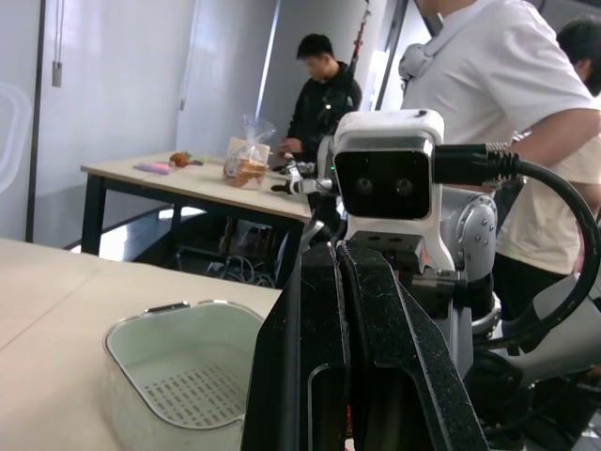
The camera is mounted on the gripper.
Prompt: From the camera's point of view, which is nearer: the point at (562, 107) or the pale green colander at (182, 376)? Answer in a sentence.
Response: I'd say the pale green colander at (182, 376).

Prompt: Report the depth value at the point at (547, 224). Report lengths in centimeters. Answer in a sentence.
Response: I'd say 101.5cm.

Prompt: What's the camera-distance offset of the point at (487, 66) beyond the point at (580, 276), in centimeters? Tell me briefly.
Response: Roughly 62.6cm.

